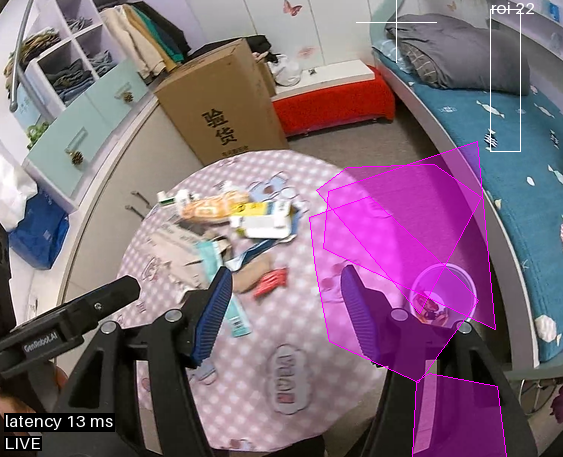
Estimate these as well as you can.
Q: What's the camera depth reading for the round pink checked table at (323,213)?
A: Roughly 35.8 cm.
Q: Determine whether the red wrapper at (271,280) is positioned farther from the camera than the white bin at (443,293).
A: No.
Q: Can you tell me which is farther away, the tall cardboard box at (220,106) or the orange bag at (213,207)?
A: The tall cardboard box.
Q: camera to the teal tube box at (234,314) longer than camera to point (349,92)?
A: No.
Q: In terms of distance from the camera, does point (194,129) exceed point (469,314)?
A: Yes.
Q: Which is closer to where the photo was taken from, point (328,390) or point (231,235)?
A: Point (328,390).
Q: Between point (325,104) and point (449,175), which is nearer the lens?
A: Point (449,175).
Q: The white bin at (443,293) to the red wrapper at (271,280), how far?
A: Roughly 80.0 cm.
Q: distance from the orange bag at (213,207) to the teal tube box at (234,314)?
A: Roughly 18.2 cm.
